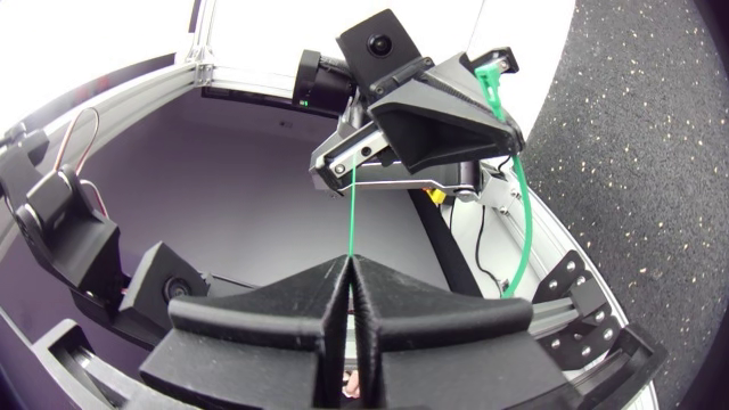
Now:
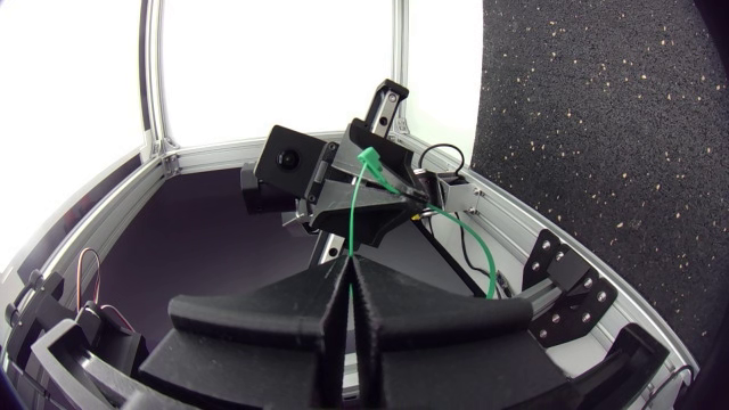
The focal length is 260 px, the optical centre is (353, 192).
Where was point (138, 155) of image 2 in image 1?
[173, 54]
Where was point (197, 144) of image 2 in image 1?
[237, 60]
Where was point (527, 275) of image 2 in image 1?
[542, 291]
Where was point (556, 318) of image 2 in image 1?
[556, 343]
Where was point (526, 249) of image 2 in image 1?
[547, 265]
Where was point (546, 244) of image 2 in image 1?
[570, 265]
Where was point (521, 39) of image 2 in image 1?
[600, 64]
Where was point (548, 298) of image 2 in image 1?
[561, 319]
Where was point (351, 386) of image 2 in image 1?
hidden
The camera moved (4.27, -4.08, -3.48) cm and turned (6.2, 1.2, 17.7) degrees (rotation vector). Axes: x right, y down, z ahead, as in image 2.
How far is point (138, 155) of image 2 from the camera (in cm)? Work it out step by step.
Match in image 1: (173, 54)
Lens distortion: too large to triangulate
Depth: about 51.7 cm
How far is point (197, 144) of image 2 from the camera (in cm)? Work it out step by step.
Match in image 1: (237, 60)
Lens distortion: too large to triangulate
Depth: about 68.0 cm
